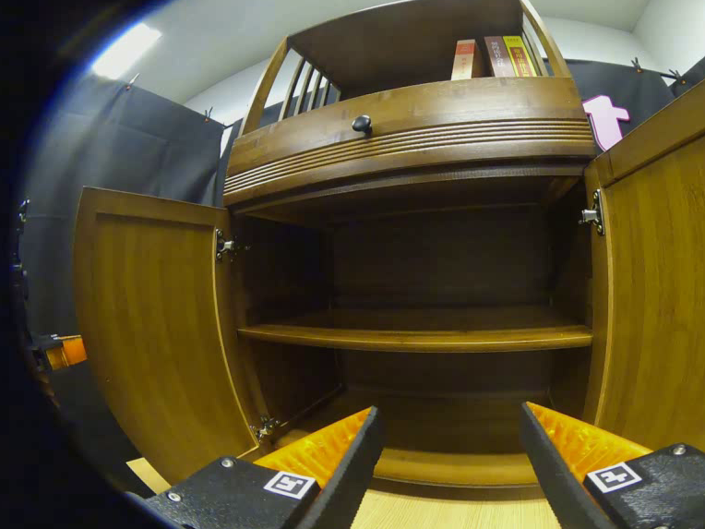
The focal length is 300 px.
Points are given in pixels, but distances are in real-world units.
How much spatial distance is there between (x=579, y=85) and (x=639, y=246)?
1042 millimetres

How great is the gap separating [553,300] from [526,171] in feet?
1.475

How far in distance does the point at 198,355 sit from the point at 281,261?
1.035 ft

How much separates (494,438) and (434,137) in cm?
66.8

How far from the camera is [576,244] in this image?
35.3cm

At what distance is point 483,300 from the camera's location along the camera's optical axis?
2.292 ft

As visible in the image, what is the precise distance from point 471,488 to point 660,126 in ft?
2.270

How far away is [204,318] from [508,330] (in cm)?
49.1

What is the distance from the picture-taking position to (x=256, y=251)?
60.1cm

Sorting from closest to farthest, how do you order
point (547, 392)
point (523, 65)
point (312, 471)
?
point (312, 471)
point (523, 65)
point (547, 392)

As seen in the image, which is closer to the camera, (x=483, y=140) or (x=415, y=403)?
(x=483, y=140)

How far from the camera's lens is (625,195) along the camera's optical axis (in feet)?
0.590

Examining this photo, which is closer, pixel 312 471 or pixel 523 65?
pixel 312 471

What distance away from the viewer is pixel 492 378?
0.696m

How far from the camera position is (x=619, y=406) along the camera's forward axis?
0.173m

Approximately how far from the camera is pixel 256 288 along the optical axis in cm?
59.1

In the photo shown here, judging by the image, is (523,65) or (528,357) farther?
(528,357)

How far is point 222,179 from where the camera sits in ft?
4.314

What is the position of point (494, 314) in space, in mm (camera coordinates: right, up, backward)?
(263, -109, -502)

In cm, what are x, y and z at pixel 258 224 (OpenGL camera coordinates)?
(-20.4, 9.3, -60.5)

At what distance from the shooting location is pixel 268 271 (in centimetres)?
62.8

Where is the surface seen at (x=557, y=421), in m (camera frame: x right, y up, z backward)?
(0.087, -0.083, -0.092)

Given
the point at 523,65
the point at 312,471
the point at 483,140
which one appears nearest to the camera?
the point at 312,471
